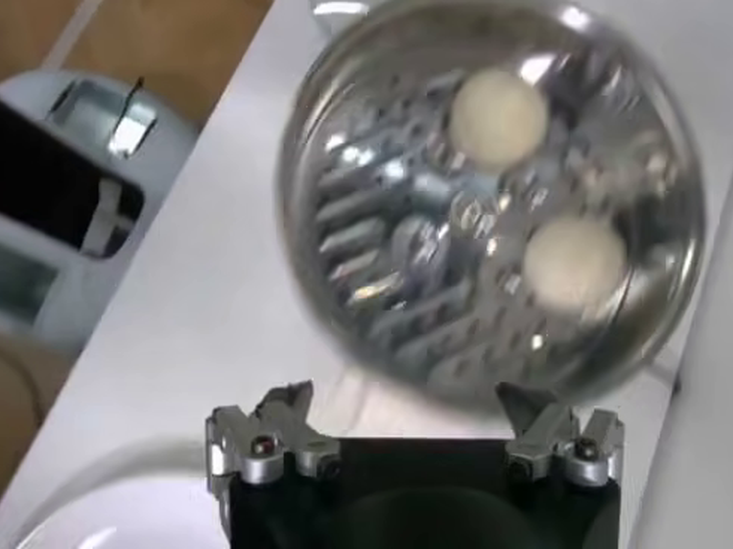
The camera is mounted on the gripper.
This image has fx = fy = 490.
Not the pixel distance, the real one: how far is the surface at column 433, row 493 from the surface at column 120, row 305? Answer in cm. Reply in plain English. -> The real-world distance between the surface at column 433, row 493 and the surface at column 120, row 305 is approximately 45.5 cm.
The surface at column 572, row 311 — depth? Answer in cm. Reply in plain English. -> The estimated depth of the surface at column 572, row 311 from the camera is 36.8 cm.
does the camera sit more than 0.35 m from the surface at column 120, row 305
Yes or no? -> yes
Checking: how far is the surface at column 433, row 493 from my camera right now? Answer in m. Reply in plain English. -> The camera is separated from the surface at column 433, row 493 by 0.135 m.
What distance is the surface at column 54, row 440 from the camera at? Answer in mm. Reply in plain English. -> From the lens, the surface at column 54, row 440 is about 475 mm away.
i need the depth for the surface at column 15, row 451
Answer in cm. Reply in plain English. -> The surface at column 15, row 451 appears at a camera distance of 115.3 cm.
